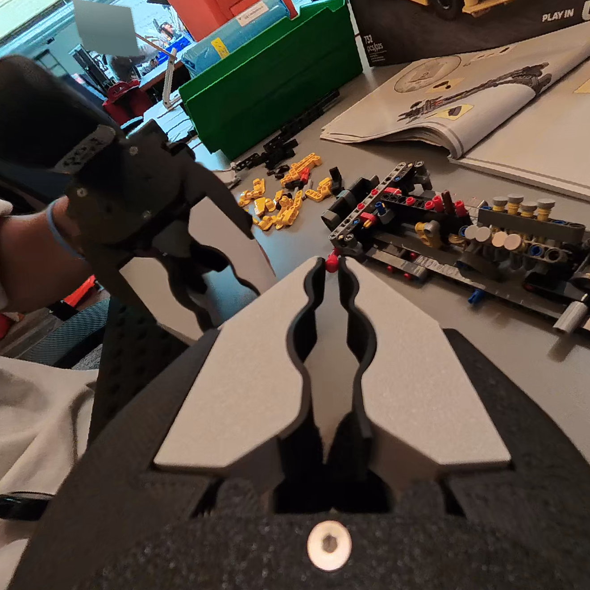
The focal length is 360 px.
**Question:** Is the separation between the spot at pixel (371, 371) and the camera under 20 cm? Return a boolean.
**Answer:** True

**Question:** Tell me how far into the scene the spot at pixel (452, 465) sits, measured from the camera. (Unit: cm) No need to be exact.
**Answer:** Estimated at 6 cm.

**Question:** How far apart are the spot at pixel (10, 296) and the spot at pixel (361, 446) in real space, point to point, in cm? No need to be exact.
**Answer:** Close to 41 cm.

